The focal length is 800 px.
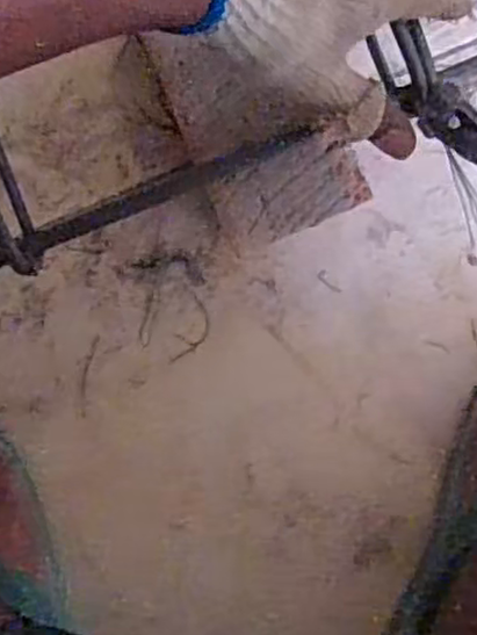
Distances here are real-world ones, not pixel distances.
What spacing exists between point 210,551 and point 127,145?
27.3 cm

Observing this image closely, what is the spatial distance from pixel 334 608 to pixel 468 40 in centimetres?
38.3

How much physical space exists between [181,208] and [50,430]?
6.63 inches

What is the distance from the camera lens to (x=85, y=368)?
0.543m

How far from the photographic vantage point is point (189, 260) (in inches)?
21.09

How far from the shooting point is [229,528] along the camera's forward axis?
0.557 metres

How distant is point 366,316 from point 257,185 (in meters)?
0.147

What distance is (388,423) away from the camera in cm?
55.7

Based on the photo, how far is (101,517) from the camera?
543 mm

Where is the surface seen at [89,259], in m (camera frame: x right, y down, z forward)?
(-0.099, -0.039, 0.534)

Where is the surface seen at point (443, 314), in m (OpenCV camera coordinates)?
(0.138, -0.004, 0.548)

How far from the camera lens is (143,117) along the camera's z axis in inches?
20.44

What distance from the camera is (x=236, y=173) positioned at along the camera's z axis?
0.444m

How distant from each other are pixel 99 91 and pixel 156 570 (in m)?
0.315

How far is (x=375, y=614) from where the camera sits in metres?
0.557

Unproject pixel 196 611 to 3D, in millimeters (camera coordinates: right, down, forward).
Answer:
(-27, 186, 552)

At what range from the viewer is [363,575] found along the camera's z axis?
1.835 ft

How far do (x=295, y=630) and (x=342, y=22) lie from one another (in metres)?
0.399
